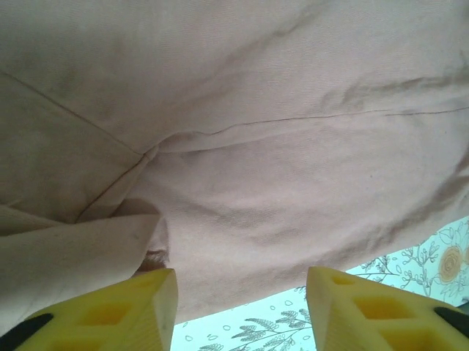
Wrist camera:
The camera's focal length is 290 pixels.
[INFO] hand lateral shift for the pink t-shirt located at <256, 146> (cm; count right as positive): +1.0
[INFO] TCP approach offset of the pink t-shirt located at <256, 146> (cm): 9.5
